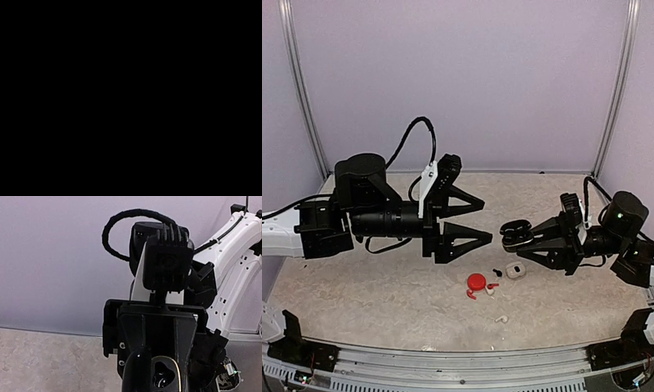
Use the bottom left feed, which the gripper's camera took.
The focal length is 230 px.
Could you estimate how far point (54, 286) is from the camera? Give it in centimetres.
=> Around 71.3 cm.
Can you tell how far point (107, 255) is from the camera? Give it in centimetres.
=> Roughly 65.5 cm from the viewpoint.
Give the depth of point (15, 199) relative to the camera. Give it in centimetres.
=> I'd say 59.8 cm.
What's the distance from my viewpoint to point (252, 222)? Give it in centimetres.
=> The camera is 38.5 cm from point (252, 222).
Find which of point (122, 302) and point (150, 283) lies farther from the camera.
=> Point (122, 302) sits farther back.
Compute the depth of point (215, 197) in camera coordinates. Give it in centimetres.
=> That's 55.5 cm.
